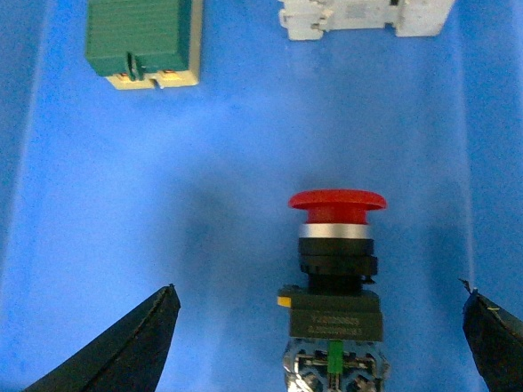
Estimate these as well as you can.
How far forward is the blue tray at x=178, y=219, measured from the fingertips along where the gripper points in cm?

About 7.4 cm

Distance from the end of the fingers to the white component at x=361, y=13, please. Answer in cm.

About 14.2 cm

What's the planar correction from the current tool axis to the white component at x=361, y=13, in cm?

Right by 2.9 cm; up by 6.8 cm

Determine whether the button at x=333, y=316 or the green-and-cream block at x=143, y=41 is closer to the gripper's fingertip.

The button

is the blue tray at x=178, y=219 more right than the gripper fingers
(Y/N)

N

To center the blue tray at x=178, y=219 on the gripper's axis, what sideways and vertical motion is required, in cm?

Left by 6.1 cm; down by 2.0 cm

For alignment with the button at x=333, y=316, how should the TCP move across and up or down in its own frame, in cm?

Right by 0.9 cm; down by 2.4 cm

